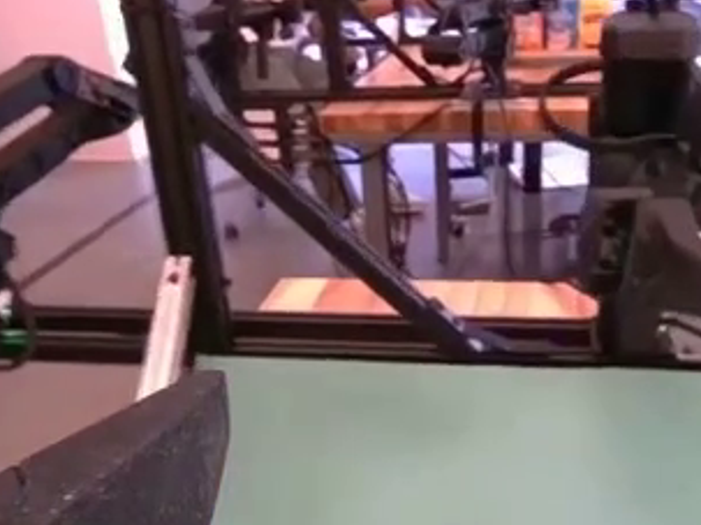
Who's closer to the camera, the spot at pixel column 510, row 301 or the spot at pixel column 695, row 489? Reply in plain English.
It looks like the spot at pixel column 695, row 489 is nearer.
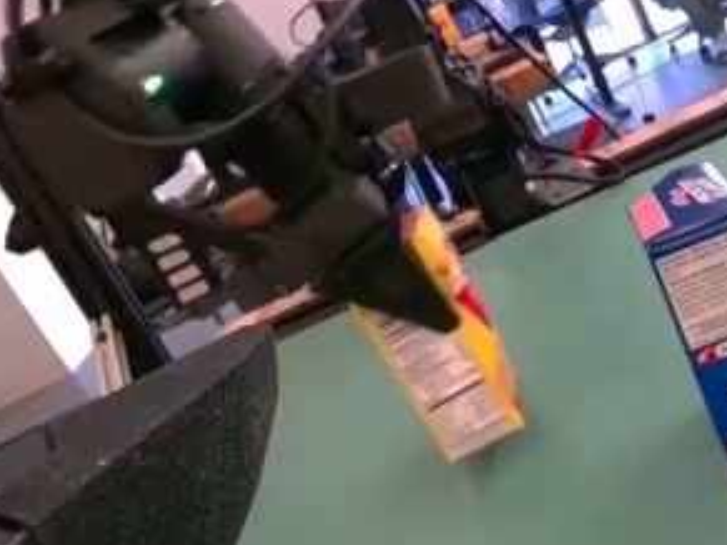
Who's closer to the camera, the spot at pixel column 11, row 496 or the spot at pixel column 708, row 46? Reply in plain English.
It looks like the spot at pixel column 11, row 496 is nearer.
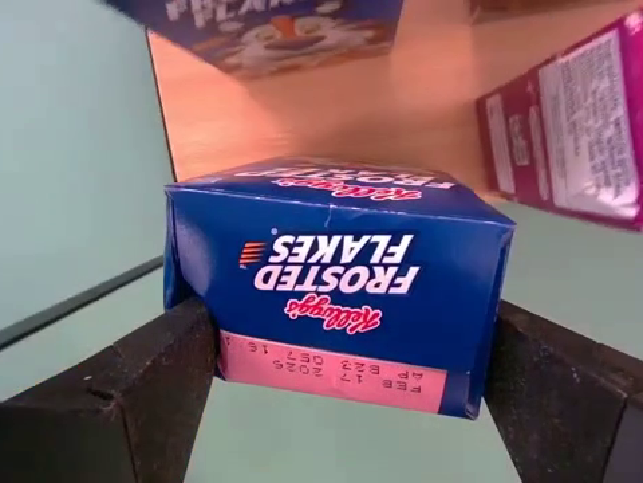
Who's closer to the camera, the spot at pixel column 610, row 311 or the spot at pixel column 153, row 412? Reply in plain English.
It looks like the spot at pixel column 153, row 412 is nearer.
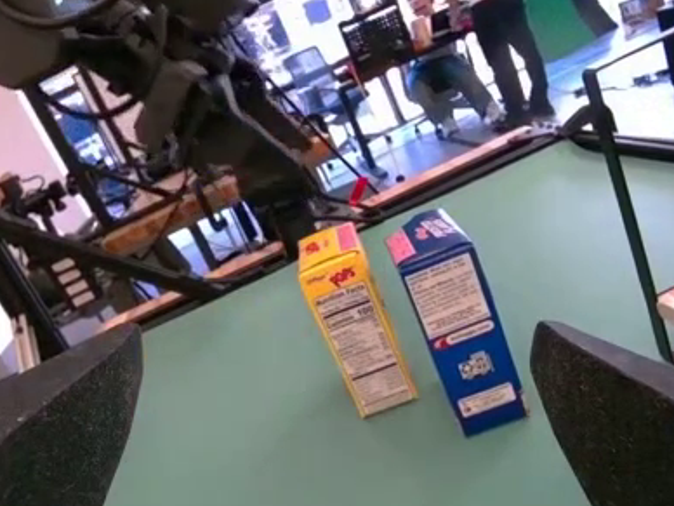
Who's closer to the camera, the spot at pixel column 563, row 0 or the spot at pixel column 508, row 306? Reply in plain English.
It looks like the spot at pixel column 508, row 306 is nearer.
